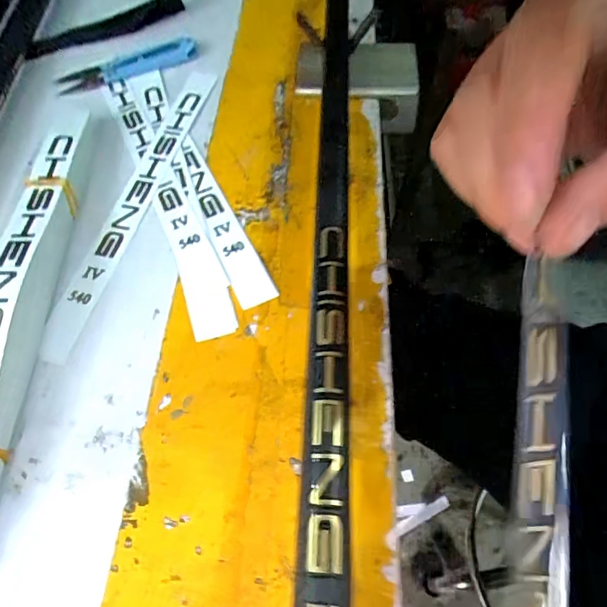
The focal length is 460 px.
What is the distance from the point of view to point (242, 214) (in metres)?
0.27

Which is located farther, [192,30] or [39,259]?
[192,30]

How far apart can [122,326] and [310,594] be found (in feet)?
0.50

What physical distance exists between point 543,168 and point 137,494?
0.623 feet

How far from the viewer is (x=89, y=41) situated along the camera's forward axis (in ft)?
1.13

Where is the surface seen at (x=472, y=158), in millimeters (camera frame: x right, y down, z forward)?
(51, -44, 138)

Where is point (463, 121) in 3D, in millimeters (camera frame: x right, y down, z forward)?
(48, -55, 137)

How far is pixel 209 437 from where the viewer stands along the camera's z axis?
0.20m

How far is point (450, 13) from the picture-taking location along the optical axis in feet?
1.42

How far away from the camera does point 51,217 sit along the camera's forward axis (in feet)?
0.79

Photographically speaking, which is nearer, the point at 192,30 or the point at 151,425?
the point at 151,425

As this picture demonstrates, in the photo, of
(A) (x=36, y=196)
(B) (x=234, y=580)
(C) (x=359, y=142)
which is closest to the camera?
(B) (x=234, y=580)

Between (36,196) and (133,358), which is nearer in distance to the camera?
(133,358)

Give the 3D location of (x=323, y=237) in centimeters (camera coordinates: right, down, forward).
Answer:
(1.0, -3.1, 21.5)

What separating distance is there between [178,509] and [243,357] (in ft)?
0.23

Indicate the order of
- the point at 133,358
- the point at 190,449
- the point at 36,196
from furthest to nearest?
the point at 36,196, the point at 133,358, the point at 190,449

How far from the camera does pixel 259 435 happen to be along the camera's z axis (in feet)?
0.67

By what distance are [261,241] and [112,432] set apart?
0.403 feet

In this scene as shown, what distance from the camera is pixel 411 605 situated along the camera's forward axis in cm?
78.0

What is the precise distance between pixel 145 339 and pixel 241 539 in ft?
0.34

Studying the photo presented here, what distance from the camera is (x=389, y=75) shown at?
315 millimetres

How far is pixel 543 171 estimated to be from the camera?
0.12 metres
